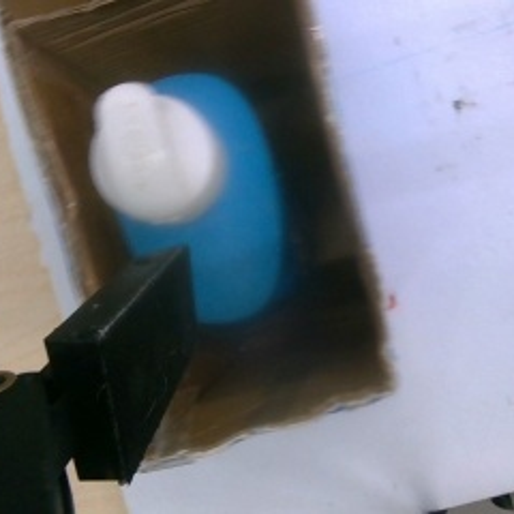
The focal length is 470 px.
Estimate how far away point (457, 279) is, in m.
0.305
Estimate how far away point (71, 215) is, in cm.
15.8
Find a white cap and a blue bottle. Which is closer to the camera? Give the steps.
White cap: at (155, 150), depth: about 11.4 cm
Blue bottle: at (234, 247), depth: about 14.6 cm
Depths: 11.4 < 14.6
Answer: white cap
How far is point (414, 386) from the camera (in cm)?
31.0
